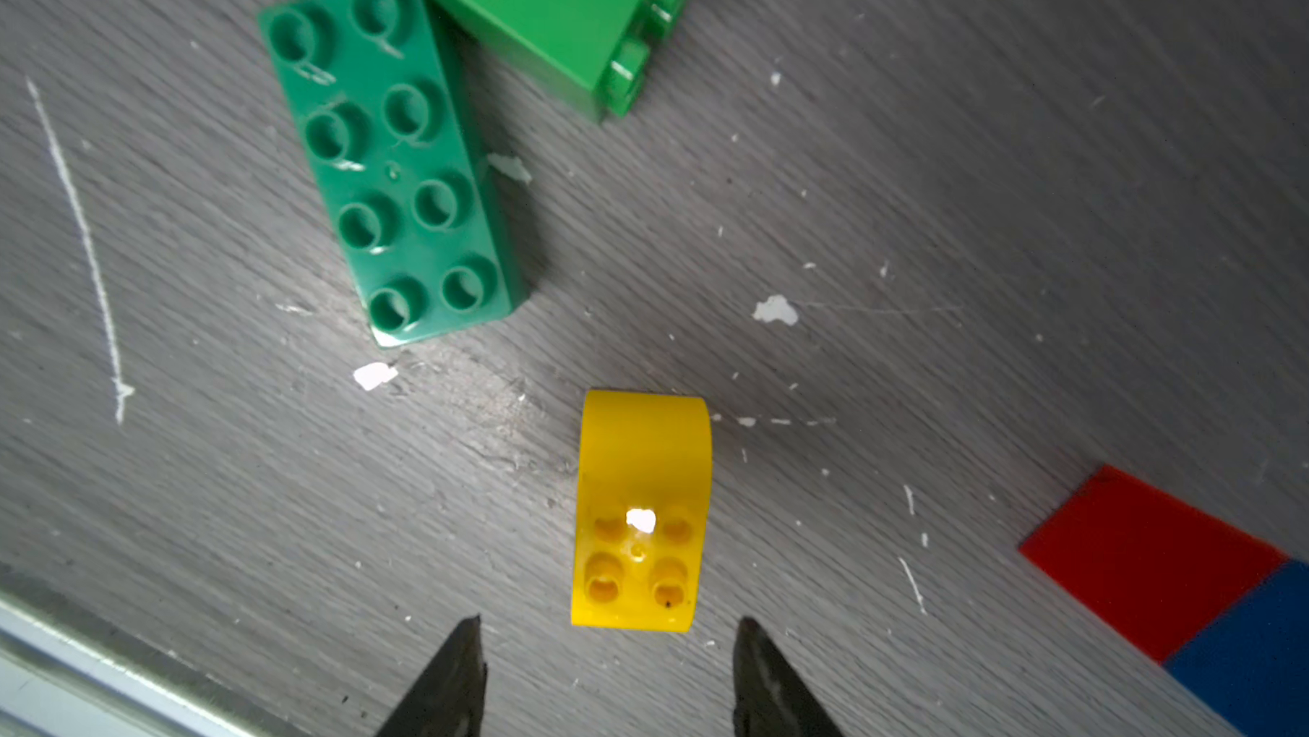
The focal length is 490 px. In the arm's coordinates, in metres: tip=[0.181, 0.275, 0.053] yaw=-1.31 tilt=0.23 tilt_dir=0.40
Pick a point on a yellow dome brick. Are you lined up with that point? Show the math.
Yellow dome brick: at (642, 513)
Going straight down, the gripper lands at: (622, 572)
Offset right in the picture ~ 0.004 m
Offset up in the picture ~ 0.014 m
Picture right, in the arm's axes = (cos(yaw), sin(yaw)) = (cos(-1.31), sin(-1.31)) = (0.258, -0.966)
Picture up, in the arm's axes = (-sin(yaw), cos(yaw)) = (0.966, 0.258)
Move = offset right * picture right + offset up * picture up = 0.004 * (0.258, -0.966) + 0.014 * (0.966, 0.258) = (0.015, 0.000) m
Target = tip + move = (0.181, 0.275) + (0.015, 0.000) = (0.196, 0.275) m
Distance to move = sqrt(0.015**2 + 0.000**2) = 0.015 m
Lined up (within 0.02 m)? 0.015 < 0.02, so yes
